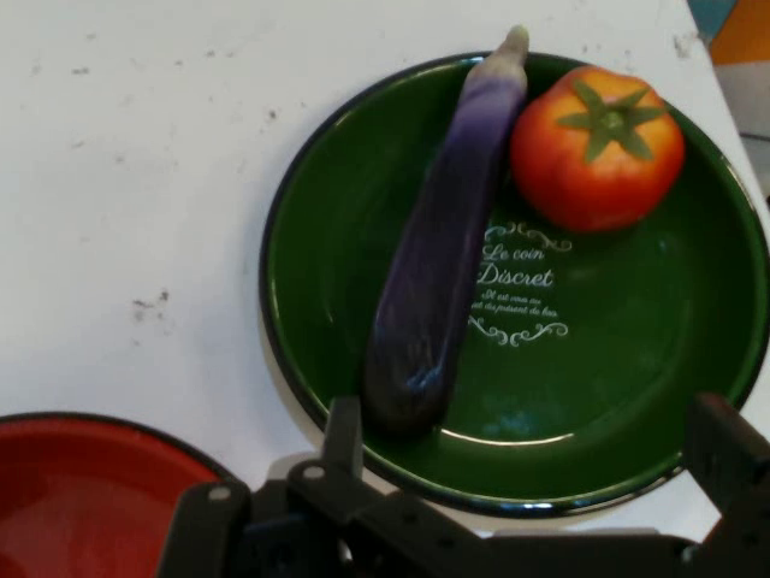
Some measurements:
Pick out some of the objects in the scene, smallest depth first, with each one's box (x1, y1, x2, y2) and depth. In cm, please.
red plate: [0, 414, 229, 578]; 30.4 cm
purple eggplant: [362, 26, 528, 436]; 30.4 cm
red tomato: [510, 66, 685, 231]; 31.0 cm
green plate: [260, 54, 768, 515]; 33.5 cm

